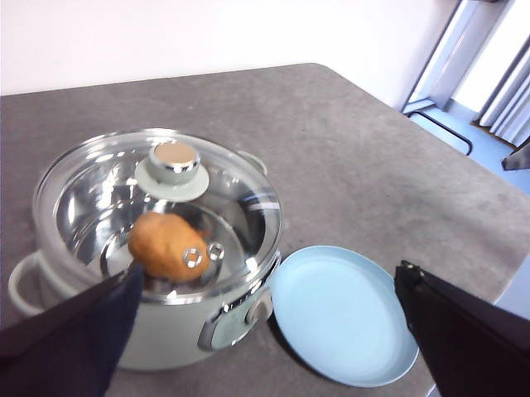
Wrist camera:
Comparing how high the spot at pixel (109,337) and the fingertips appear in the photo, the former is lower.
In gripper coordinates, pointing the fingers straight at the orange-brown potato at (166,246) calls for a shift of 11 cm to the left and 11 cm down.
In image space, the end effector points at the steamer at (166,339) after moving down.
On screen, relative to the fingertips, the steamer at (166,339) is lower.
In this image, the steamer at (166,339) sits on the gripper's left.
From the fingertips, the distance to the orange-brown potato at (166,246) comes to 27 cm.
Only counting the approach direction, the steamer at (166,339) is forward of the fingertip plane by 15 cm.
